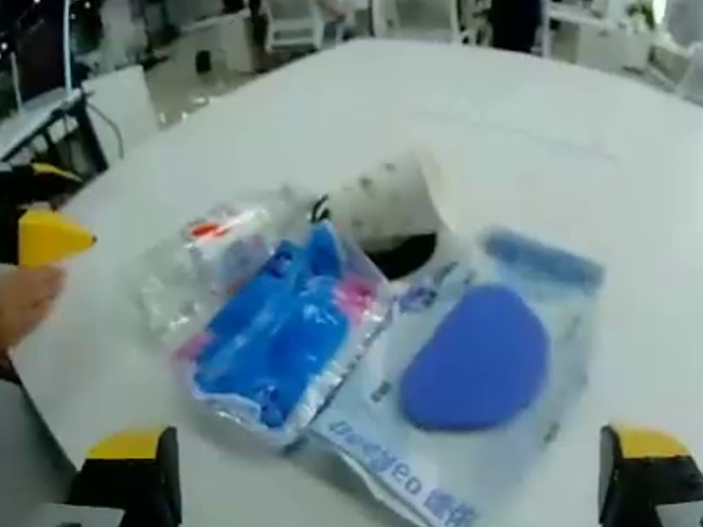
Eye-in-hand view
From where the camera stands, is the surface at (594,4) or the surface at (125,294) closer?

Going with the surface at (125,294).

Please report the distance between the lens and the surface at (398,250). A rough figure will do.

That's 29 centimetres.

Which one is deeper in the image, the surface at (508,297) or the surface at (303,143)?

The surface at (303,143).

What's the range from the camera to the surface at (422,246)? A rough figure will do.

Roughly 29 centimetres.

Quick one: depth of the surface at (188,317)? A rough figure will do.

Estimated at 27 centimetres.

